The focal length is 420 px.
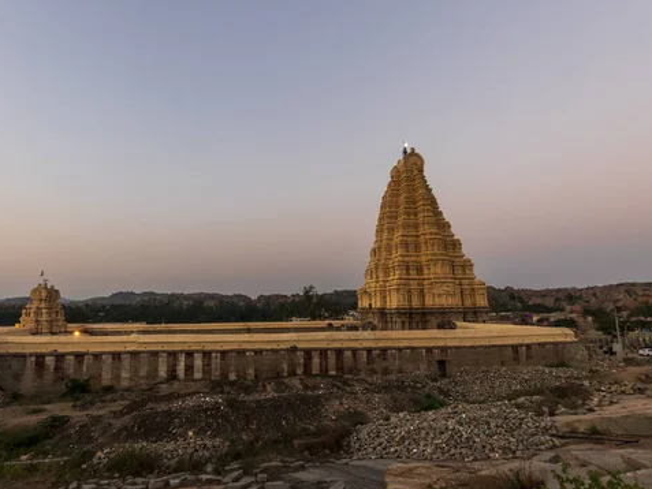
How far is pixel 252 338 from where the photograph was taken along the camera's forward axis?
26.4 metres

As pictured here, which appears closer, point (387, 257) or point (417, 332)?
point (417, 332)

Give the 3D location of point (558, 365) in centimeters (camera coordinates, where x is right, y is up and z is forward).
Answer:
(1533, -809, 2921)

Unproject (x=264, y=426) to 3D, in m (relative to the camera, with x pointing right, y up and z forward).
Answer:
(-2.66, -7.83, 17.77)

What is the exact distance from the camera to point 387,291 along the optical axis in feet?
137

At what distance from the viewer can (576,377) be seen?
2640cm

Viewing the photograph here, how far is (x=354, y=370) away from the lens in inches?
1067

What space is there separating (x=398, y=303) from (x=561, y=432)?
76.6 ft

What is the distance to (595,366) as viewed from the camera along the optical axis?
29282 millimetres

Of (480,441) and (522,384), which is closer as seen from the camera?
(480,441)

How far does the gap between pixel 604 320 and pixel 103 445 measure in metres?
56.7

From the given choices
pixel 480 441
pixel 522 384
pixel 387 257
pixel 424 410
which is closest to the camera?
pixel 480 441

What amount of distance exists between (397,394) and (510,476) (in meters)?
12.7

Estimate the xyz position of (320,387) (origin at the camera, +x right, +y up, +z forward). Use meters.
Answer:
(-0.35, -8.06, 23.62)

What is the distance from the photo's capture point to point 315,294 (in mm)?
65926

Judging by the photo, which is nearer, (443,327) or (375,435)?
(375,435)

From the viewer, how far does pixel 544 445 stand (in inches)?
591

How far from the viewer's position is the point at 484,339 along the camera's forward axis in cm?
2881

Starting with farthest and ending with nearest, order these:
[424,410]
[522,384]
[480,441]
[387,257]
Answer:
[387,257] > [522,384] > [424,410] > [480,441]

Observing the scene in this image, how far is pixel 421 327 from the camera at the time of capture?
38907mm

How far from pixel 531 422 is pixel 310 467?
344 inches

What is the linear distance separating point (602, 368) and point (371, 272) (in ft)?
73.4

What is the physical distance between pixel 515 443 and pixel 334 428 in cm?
677
